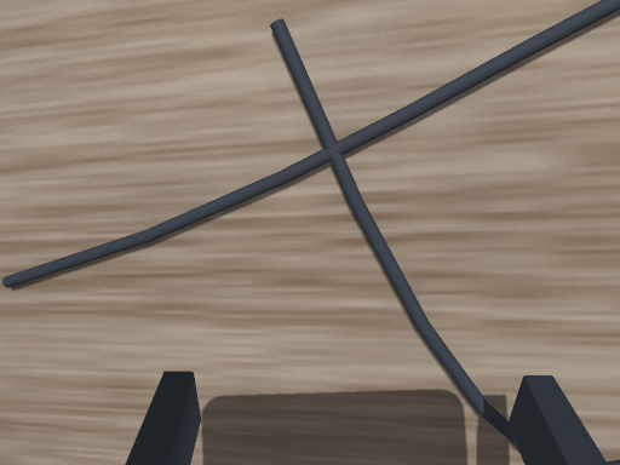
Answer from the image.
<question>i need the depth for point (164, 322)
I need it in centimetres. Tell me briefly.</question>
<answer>From the lens, point (164, 322) is about 14.0 cm away.</answer>
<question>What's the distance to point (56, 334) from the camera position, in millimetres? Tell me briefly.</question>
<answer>Point (56, 334) sits 148 mm from the camera.</answer>
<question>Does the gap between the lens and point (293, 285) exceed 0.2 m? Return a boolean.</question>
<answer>False</answer>
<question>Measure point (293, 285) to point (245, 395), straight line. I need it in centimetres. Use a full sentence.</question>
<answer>In the real scene, point (293, 285) and point (245, 395) are separated by 3.7 cm, point to point.</answer>
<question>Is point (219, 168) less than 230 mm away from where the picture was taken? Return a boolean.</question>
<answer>True</answer>
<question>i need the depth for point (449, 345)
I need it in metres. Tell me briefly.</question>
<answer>The camera sees point (449, 345) at a depth of 0.124 m.</answer>
